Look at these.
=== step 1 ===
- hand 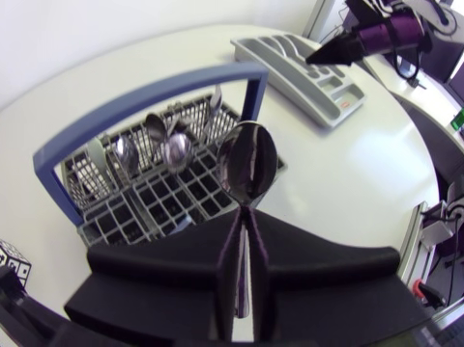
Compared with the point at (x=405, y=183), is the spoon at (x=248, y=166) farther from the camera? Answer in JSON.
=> {"estimate": false}
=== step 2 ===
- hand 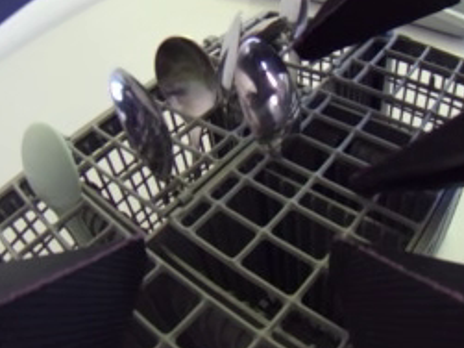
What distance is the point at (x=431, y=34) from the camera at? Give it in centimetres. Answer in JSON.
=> {"estimate_cm": 43.0}
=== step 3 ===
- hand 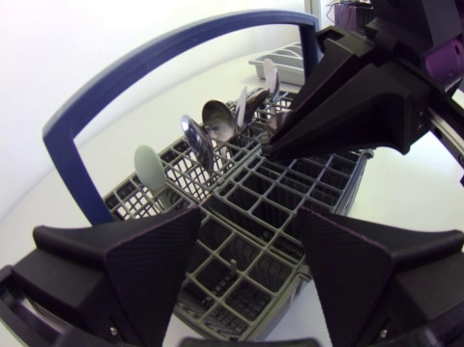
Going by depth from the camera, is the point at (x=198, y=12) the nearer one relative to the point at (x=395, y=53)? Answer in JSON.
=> {"estimate": false}
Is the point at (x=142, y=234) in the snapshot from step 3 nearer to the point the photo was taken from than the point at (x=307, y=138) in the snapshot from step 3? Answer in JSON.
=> {"estimate": true}
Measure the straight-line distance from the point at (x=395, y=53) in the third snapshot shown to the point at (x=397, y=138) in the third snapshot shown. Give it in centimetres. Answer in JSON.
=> {"estimate_cm": 4.7}
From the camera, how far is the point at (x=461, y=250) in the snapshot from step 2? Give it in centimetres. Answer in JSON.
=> {"estimate_cm": 23.9}
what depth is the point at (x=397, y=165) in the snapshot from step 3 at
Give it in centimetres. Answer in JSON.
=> {"estimate_cm": 26.5}
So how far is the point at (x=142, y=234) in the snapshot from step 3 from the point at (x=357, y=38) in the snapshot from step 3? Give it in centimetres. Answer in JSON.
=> {"estimate_cm": 15.3}
